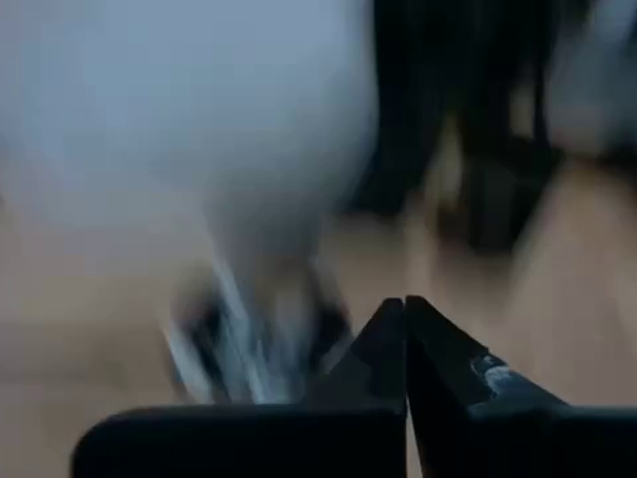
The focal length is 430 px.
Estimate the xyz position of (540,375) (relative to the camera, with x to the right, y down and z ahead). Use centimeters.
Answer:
(15.3, 9.4, 28.0)

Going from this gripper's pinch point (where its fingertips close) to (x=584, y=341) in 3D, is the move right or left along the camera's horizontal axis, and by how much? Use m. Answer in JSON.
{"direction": "right", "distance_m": 0.186}

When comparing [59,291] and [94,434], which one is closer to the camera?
[94,434]

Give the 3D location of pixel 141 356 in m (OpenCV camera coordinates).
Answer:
(-0.105, 0.070, 0.266)

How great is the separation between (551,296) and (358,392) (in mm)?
350

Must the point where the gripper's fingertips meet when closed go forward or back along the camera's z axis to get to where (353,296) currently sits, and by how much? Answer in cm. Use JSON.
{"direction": "forward", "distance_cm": 20.0}

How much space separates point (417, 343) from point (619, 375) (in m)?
0.306

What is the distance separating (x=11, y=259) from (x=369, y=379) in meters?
0.323

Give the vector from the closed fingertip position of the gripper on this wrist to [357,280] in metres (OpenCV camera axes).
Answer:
(0.008, 0.011, 0.214)

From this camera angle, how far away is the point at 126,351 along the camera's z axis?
0.268 meters

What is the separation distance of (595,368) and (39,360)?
1.191ft

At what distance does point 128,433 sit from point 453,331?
6.2 centimetres

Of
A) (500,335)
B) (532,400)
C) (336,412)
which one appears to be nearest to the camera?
(336,412)

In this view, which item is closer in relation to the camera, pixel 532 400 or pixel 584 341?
pixel 532 400

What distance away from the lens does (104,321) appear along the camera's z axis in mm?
284

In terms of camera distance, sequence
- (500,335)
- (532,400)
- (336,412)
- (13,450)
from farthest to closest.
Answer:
(500,335), (13,450), (532,400), (336,412)

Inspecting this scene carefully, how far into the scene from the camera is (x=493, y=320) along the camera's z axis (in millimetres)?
317

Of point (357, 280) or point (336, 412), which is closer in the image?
point (336, 412)

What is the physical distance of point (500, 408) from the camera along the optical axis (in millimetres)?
54

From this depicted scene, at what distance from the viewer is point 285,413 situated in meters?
0.036

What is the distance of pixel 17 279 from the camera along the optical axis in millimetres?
298

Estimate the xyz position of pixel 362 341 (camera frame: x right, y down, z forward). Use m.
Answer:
(0.008, 0.019, 0.078)

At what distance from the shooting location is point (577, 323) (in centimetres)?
32.9

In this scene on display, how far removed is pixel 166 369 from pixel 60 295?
94mm

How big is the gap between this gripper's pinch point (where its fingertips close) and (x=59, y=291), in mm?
268

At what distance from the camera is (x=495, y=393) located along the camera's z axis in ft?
0.192

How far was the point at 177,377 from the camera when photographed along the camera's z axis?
10.11 inches
